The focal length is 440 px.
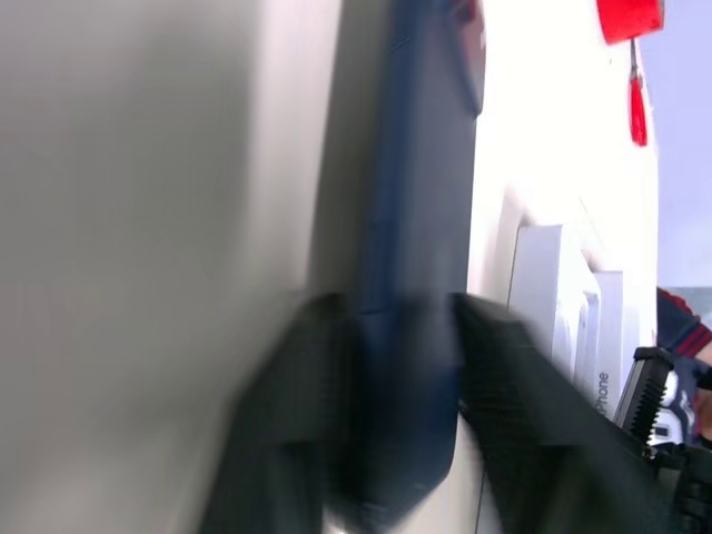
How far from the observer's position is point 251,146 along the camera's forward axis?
0.09m

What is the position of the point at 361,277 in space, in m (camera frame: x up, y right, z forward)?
(-0.002, 0.001, 0.091)

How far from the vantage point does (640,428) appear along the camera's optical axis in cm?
19.6

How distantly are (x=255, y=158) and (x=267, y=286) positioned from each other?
0.03 metres

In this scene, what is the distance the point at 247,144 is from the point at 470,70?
8.4 centimetres

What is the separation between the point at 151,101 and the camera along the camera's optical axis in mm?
74

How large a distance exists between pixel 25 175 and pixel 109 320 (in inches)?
0.96

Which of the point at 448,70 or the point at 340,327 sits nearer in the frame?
the point at 340,327

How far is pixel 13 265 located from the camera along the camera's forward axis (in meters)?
0.06

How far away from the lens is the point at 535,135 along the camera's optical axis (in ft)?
0.81

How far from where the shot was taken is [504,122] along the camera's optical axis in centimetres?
21.1

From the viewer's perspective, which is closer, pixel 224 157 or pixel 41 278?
pixel 41 278

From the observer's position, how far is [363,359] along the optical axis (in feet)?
0.28

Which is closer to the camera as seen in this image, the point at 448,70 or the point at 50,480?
the point at 50,480

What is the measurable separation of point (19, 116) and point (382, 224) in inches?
2.42

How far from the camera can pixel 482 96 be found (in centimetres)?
15.0

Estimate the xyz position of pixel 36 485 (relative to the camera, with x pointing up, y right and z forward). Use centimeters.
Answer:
(-3.1, -4.6, 6.2)

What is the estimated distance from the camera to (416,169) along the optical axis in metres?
0.10

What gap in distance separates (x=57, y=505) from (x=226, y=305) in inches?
1.57

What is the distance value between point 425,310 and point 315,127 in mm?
51

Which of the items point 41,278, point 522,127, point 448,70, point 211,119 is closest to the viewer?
point 41,278

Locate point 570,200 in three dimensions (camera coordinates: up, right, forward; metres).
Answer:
(0.047, 0.149, 0.304)

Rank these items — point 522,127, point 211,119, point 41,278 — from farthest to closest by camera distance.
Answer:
point 522,127 > point 211,119 > point 41,278
